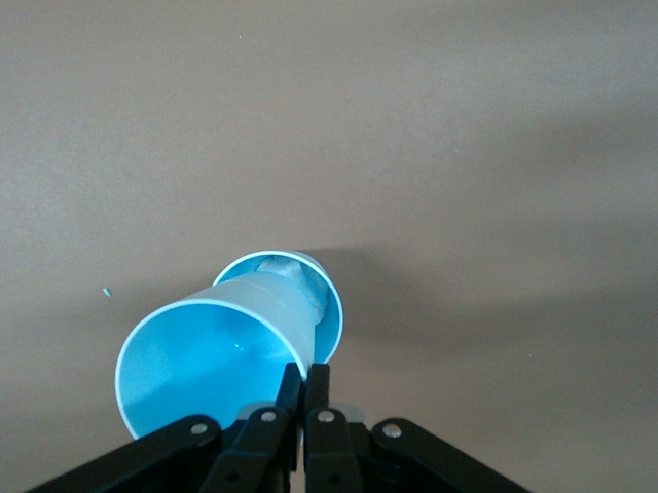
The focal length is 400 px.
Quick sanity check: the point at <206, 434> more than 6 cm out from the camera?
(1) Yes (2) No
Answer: (1)
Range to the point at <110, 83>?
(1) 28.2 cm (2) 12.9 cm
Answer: (1)
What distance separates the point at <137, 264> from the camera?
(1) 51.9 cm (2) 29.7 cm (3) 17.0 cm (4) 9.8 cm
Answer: (2)
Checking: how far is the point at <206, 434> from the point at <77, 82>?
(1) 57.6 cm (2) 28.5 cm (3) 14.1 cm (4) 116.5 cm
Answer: (2)
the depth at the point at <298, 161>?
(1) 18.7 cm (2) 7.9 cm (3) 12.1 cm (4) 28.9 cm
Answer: (4)
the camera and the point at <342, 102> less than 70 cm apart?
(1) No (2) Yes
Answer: (2)
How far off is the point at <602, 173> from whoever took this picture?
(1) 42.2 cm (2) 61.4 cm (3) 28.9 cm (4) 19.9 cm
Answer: (3)
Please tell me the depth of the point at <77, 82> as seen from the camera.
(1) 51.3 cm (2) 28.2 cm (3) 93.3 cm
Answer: (2)
